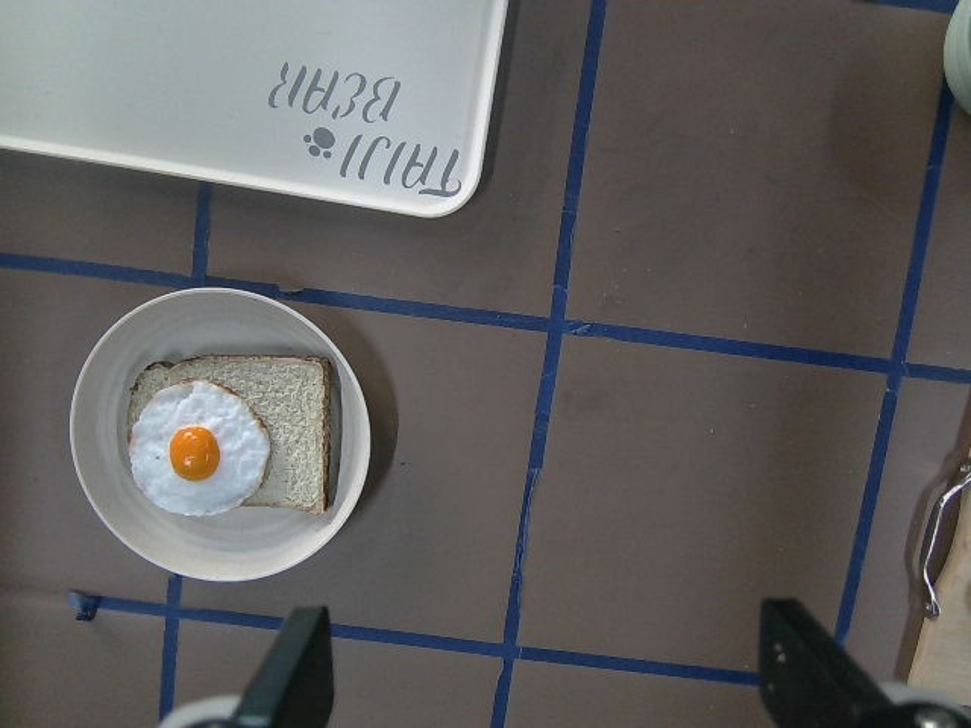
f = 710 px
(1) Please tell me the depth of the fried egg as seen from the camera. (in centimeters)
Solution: 45.6 centimeters
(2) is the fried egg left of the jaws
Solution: yes
